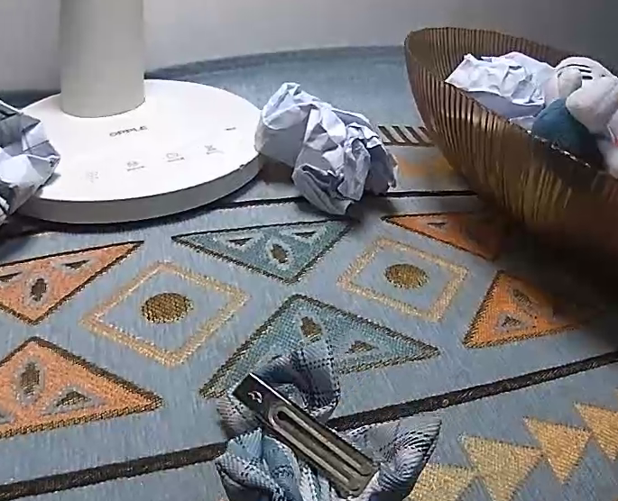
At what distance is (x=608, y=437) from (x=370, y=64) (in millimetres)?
329

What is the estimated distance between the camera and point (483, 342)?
205 millimetres

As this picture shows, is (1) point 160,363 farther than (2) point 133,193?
No

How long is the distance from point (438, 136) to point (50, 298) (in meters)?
0.18

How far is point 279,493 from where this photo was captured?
121 millimetres

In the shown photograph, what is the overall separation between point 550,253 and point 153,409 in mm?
210

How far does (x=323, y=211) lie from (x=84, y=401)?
14.6 cm

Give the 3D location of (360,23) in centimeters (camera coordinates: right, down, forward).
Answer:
(3.8, -17.7, 40.2)

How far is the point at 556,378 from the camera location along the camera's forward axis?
194 millimetres

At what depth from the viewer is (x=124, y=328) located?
7.38 inches

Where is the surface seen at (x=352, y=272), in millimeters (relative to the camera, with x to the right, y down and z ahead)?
(18, 9, 229)

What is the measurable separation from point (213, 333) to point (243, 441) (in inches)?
2.49

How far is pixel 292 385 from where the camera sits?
0.497 ft

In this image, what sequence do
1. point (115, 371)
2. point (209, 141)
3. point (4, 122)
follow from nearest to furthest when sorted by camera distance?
point (115, 371)
point (4, 122)
point (209, 141)

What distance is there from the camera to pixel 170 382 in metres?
0.17

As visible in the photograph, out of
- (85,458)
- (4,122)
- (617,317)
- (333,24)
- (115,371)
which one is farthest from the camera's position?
(333,24)

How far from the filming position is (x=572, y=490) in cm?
15.3

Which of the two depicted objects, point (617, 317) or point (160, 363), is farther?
point (617, 317)

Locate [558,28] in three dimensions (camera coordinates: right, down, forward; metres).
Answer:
(0.225, -0.217, 0.451)

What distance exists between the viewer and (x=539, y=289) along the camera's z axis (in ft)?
0.79

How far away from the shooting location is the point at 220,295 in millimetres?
208

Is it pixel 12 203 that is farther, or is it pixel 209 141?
pixel 209 141

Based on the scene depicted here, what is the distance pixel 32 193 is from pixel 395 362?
6.38 inches
